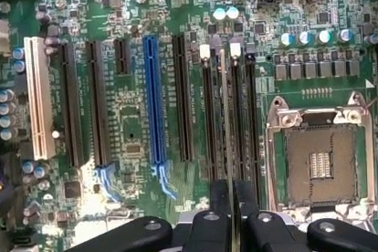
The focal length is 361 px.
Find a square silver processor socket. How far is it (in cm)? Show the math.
Position in the image: (320, 160)
Edges: (266, 152), (374, 152)
Span in pixels = 374 − 266 = 108 px
True span ≈ 7.9 cm
Depth = focal length × true span / span in pixels = 361 × 7.9 / 108 = 26.4 cm
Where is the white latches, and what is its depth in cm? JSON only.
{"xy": [205, 49], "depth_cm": 24.2}
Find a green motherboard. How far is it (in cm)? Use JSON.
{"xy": [131, 125], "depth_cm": 26.4}
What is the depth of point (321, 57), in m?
0.258
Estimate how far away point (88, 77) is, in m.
0.254
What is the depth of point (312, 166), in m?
0.260
